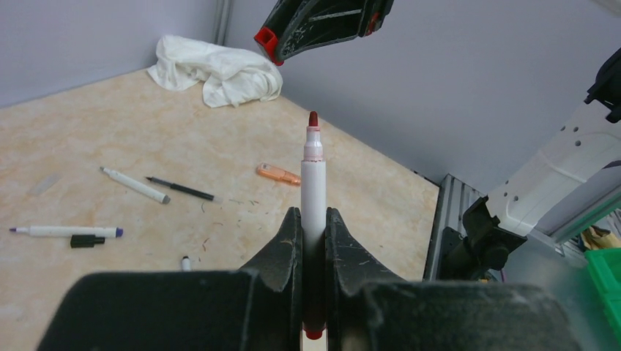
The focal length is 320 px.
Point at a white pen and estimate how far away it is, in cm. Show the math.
Pixel: (119, 177)
Endpoints: (99, 168), (169, 201)
Size in the image = √((169 - 99)² + (201 - 168)²) = 77 px
Physical size ≈ 11.4 cm
Distance = focal length × physical size / size in the image = 320 × 11.4 / 77 = 47.4 cm
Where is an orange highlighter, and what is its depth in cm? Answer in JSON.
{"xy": [268, 171], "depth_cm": 57.5}
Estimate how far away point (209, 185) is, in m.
0.519
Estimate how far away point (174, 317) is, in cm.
3.2
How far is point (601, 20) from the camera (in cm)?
57.1
